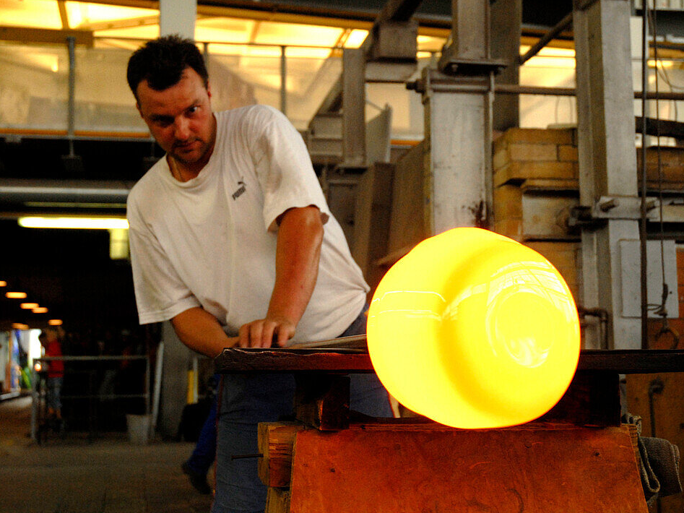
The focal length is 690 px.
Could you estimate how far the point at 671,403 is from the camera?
3.06 m

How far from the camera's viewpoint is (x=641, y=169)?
157 inches

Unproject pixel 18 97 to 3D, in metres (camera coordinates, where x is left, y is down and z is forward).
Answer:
(4.01, -1.97, 8.47)

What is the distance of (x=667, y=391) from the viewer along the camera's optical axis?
121 inches

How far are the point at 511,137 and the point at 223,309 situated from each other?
2548 millimetres

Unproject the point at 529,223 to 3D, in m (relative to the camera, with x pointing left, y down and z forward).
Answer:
(-1.10, -0.19, 4.07)

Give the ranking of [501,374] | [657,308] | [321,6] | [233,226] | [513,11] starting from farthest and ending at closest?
1. [321,6]
2. [513,11]
3. [657,308]
4. [233,226]
5. [501,374]

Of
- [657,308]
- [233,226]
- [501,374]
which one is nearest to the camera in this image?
[501,374]

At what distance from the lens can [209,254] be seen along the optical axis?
81.0 inches

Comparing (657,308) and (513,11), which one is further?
(513,11)

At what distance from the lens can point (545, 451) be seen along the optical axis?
3.81 ft

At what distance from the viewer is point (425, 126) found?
3.99 meters

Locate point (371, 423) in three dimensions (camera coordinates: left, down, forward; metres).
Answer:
(-0.05, 0.29, 1.21)

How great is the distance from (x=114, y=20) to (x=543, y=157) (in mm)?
10239

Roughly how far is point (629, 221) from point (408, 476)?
2900mm

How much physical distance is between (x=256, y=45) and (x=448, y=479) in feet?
28.5

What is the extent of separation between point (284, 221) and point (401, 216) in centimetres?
352

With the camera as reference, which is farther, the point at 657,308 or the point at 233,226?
the point at 657,308

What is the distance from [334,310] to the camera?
2027 mm

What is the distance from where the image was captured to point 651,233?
3.72m

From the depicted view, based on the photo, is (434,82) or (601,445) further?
(434,82)

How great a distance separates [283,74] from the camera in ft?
29.8

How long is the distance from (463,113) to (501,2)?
7.46ft
